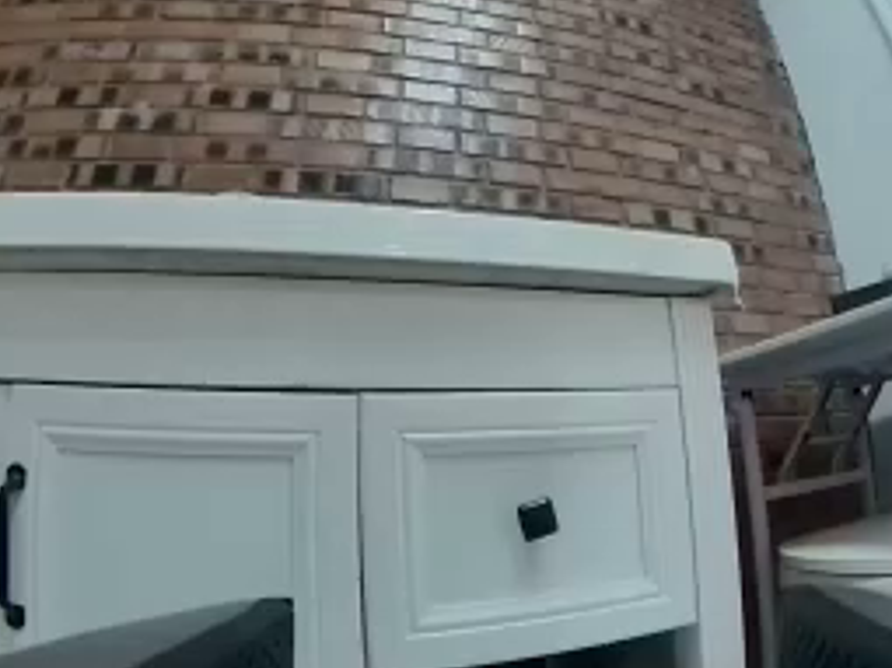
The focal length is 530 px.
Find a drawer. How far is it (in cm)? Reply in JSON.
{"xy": [473, 582], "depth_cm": 39.3}
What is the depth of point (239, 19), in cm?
95.7
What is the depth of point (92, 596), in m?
0.303
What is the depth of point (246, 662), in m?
0.066
